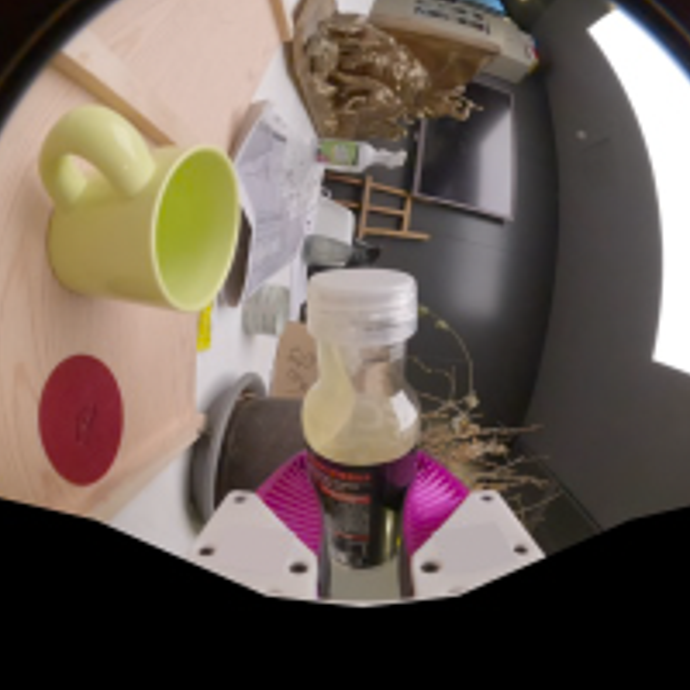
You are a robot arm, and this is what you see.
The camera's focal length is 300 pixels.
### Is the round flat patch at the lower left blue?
No, it's dark red.

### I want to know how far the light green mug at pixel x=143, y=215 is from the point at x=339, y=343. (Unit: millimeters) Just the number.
84

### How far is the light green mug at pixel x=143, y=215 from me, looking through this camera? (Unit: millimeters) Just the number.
81

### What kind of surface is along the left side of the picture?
A light wooden surface

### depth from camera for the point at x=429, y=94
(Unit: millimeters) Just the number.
511

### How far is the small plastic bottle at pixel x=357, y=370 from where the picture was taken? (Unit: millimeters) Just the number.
94

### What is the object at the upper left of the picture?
It is a yellow-green mug with a handle.

